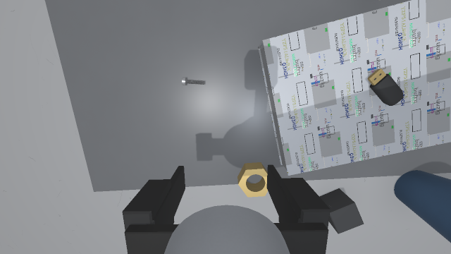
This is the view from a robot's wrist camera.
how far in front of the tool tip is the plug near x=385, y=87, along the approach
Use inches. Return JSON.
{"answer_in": 1.0}
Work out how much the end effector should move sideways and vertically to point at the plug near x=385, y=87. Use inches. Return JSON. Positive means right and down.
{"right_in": 6.3, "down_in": -3.2}
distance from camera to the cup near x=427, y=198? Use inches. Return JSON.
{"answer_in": 7.7}
